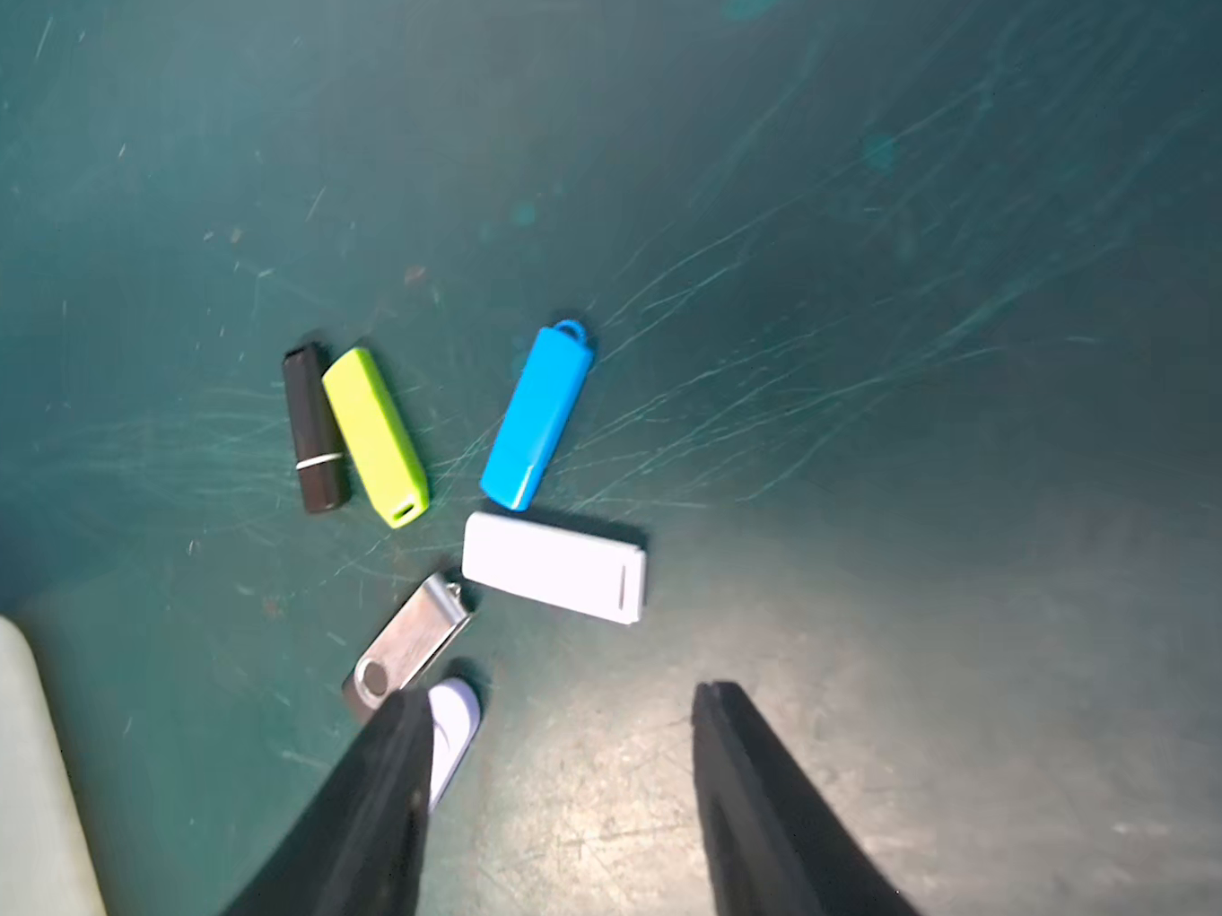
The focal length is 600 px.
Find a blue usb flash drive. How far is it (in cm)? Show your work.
Position in the image: (562, 357)
Endpoints: (499, 504), (576, 322)
Size in the image = √((576 − 499)² + (504 − 322)²) = 198 px
Physical size ≈ 5.7 cm
Distance = focal length × physical size ÷ size in the image = 600 × 5.7 ÷ 198 = 17.3 cm
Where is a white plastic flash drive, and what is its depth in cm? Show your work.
Position in the image: (557, 566)
Endpoints: (464, 543), (642, 588)
Size in the image = √((642 − 464)² + (588 − 543)²) = 184 px
Physical size ≈ 5.7 cm
Distance = focal length × physical size ÷ size in the image = 600 × 5.7 ÷ 184 = 18.6 cm
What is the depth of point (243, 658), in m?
0.243
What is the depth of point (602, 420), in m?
0.180
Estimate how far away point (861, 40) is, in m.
0.153
